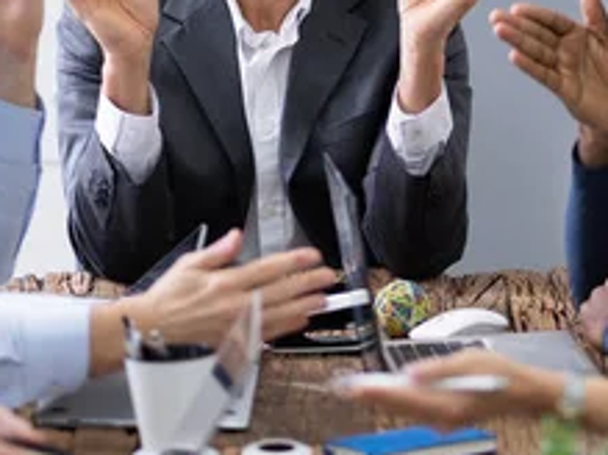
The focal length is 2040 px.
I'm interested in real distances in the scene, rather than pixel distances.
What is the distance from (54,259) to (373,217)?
1.39m

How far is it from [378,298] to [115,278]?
1.90ft

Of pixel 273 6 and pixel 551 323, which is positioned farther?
pixel 273 6

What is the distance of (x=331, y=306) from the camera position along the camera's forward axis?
255 centimetres

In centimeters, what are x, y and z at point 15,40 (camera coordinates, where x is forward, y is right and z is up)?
(296, -42, 27)

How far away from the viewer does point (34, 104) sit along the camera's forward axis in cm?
303

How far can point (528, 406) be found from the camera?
6.12ft

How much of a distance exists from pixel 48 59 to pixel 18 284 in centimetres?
124

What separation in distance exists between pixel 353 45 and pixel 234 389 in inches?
51.6

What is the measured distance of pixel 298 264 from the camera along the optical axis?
2.31 meters

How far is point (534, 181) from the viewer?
188 inches

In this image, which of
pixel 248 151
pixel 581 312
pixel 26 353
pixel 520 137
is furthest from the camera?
pixel 520 137

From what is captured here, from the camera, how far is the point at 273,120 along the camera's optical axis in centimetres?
328

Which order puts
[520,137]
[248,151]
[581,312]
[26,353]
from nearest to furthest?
[26,353]
[581,312]
[248,151]
[520,137]

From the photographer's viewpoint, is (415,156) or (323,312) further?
(415,156)

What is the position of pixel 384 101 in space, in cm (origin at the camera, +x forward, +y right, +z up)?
(325, 13, 20)

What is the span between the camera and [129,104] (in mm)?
3076

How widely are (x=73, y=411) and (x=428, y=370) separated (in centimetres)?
56

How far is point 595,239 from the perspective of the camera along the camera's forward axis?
2.76m

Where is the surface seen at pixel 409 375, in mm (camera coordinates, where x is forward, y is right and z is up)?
(1865, 96, -135)

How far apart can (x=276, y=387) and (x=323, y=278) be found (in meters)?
0.18

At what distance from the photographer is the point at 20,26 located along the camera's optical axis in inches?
117

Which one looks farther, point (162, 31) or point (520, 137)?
point (520, 137)
